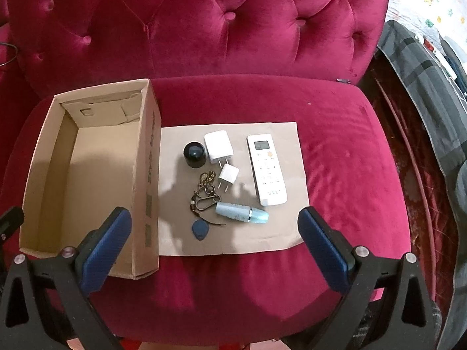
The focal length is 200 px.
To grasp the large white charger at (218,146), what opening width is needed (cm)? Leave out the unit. 4.3
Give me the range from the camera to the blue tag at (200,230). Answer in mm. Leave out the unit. 309
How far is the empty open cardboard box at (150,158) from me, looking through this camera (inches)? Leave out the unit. 12.1
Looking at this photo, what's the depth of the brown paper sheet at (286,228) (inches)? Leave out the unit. 12.4
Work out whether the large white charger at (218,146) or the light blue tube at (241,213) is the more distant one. large white charger
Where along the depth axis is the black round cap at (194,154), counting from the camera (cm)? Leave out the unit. 33.8
